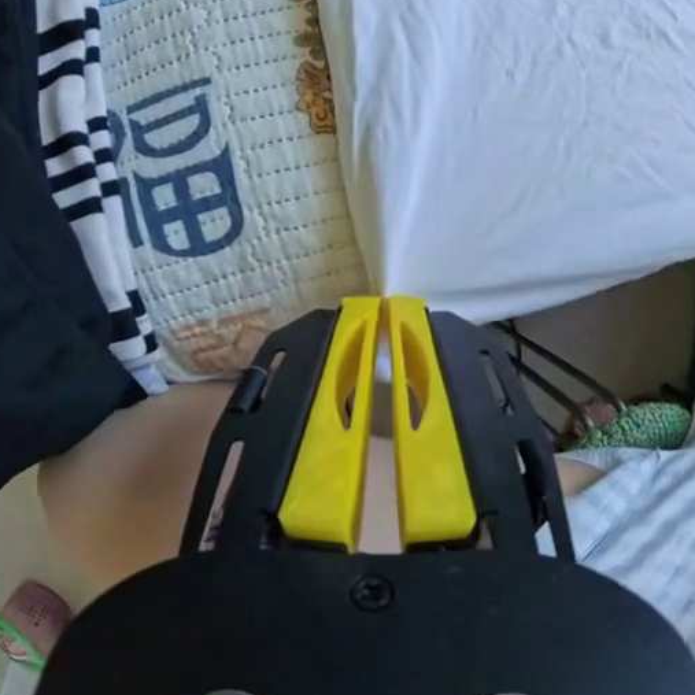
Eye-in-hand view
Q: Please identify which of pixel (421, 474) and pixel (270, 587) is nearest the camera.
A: pixel (270, 587)
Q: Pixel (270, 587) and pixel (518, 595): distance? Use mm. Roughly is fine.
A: 36 mm
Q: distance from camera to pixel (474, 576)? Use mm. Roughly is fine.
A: 51 mm
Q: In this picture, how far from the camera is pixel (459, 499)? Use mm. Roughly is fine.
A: 68 mm
